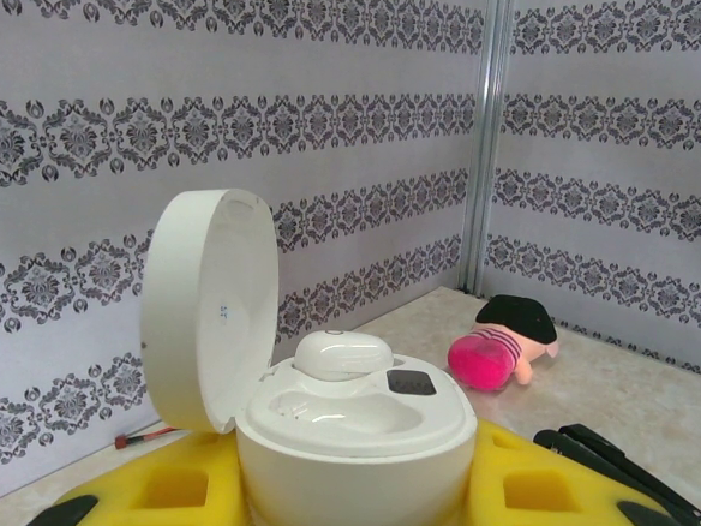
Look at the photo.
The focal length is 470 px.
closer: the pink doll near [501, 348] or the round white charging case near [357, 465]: The round white charging case.
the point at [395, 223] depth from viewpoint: 814 millimetres.
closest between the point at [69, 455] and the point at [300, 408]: The point at [300, 408].
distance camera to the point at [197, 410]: 64 millimetres.
